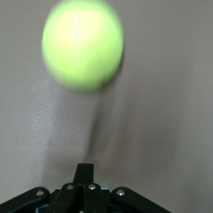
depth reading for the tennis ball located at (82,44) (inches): 5
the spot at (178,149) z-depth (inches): 7
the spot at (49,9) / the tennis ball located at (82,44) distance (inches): 3
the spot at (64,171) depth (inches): 6
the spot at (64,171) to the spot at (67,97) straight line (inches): 3
